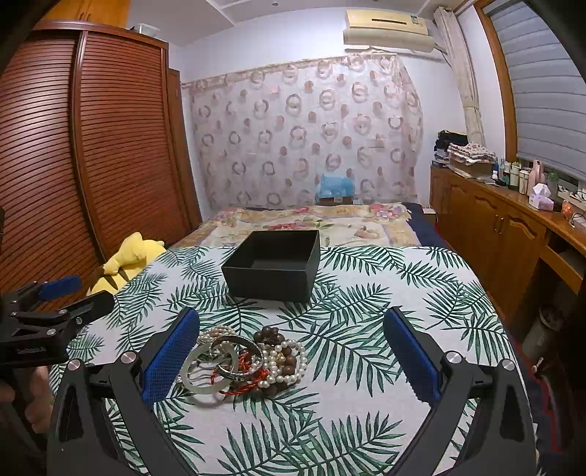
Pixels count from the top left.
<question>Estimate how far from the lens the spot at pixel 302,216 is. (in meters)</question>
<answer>Around 1.446 meters</answer>
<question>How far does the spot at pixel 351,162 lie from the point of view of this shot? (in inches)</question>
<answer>Around 78.8 inches</answer>
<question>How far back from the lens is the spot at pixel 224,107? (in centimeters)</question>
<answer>Around 190.7 centimeters</answer>
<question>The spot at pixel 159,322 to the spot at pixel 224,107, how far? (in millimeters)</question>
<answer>Around 2280 millimeters</answer>
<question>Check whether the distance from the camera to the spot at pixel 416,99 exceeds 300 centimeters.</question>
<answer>Nope</answer>
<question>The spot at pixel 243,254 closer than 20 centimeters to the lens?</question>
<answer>Nope</answer>
